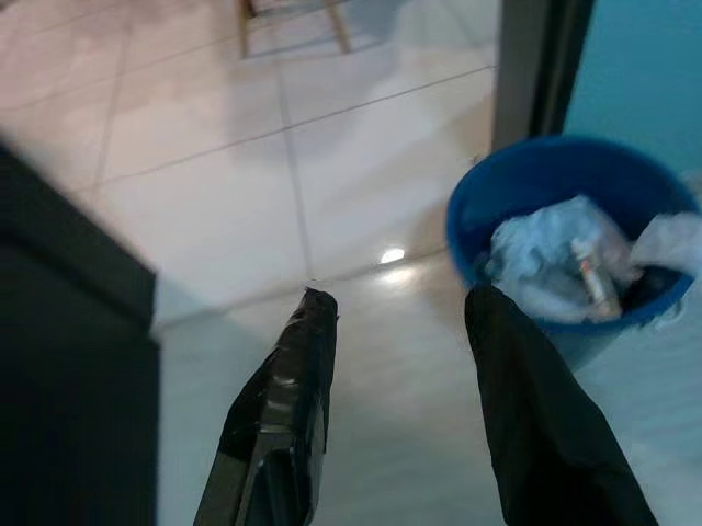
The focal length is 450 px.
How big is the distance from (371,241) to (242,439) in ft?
2.88

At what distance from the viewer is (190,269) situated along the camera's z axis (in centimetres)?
98.8

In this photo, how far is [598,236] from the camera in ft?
2.10

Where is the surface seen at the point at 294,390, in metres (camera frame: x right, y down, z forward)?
(-0.009, 0.019, 0.068)

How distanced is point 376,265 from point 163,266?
0.48 m

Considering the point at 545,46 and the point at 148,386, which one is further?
the point at 148,386

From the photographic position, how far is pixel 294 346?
7.7 centimetres

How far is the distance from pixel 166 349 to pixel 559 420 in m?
0.94

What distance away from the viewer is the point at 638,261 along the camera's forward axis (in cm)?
53.4

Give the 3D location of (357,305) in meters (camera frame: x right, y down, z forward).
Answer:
(0.001, 0.083, 0.868)

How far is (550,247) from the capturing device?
679 millimetres

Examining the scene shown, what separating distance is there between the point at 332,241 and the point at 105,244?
43.6 centimetres

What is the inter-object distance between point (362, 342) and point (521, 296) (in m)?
0.31

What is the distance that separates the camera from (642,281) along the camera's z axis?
1.947 feet

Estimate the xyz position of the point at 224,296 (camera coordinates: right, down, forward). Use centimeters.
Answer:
(-27.4, 7.1, 93.5)

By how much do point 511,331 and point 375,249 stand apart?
84.4cm

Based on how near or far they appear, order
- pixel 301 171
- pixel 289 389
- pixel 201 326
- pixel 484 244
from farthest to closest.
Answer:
1. pixel 301 171
2. pixel 201 326
3. pixel 484 244
4. pixel 289 389

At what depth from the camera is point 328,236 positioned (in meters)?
0.97

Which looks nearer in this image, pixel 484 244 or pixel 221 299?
pixel 484 244

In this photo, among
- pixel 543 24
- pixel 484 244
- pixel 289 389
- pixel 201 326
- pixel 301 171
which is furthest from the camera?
pixel 301 171

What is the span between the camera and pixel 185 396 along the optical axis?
83.9 centimetres

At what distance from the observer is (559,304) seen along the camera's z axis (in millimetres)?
627

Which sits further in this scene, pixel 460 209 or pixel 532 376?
pixel 460 209
